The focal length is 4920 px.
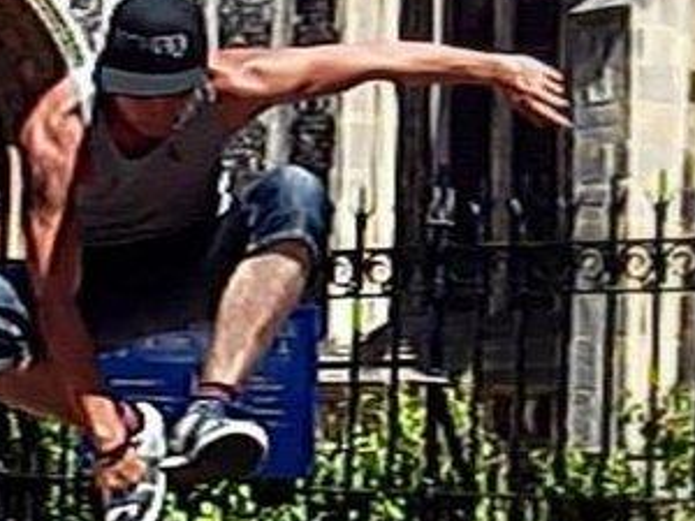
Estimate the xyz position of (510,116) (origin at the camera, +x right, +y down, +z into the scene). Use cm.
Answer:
(102, -89, 3058)

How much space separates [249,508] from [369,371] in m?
4.20

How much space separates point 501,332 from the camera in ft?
90.7

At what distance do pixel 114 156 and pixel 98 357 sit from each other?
43.3 inches

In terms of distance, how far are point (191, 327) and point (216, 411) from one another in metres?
0.48

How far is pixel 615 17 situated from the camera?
26388 millimetres

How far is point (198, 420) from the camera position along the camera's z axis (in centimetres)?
1755

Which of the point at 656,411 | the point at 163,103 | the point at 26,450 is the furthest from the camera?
the point at 26,450

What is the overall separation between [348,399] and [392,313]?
4.81ft

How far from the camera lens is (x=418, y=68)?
665 inches

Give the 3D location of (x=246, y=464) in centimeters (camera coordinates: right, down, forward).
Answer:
(-37, 76, 1827)

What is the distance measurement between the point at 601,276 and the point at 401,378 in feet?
10.8

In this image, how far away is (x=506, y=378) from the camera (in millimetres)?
27156

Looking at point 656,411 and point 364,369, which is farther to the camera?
point 364,369

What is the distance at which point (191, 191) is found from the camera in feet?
56.3

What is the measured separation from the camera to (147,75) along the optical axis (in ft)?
53.6

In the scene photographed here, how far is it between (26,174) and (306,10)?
1521 centimetres

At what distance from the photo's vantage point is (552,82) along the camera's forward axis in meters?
16.6

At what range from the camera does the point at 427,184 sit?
31175 mm

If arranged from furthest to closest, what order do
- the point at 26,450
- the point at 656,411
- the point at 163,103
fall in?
the point at 26,450
the point at 656,411
the point at 163,103

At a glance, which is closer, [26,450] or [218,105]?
[218,105]

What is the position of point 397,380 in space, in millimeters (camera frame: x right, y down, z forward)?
(228, 552, 22510)

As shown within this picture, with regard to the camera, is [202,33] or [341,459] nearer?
[202,33]
